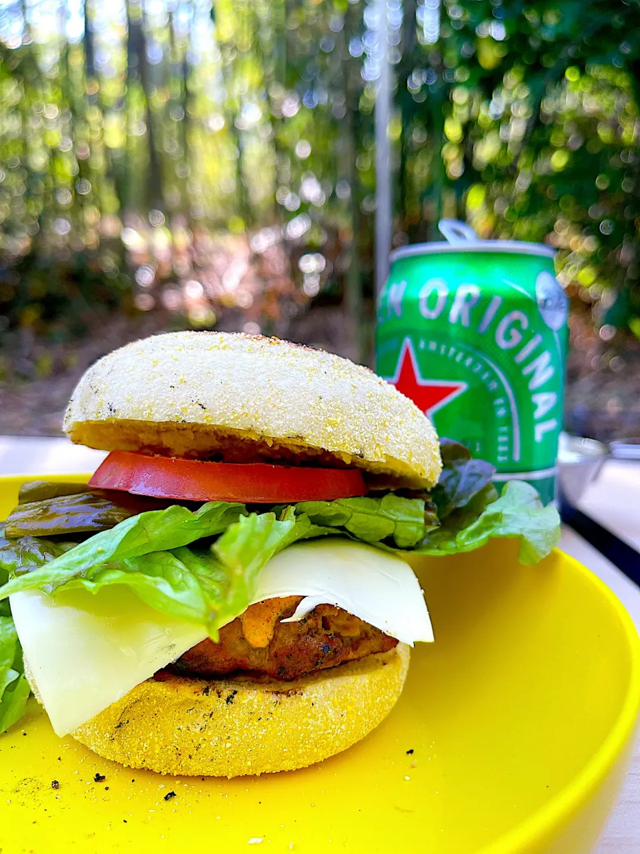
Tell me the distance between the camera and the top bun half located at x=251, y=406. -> 22.8 cm.
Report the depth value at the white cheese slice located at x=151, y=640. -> 22.1 cm.
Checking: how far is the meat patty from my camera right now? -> 23.8 cm.
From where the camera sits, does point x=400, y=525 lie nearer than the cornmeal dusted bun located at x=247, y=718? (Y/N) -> N.
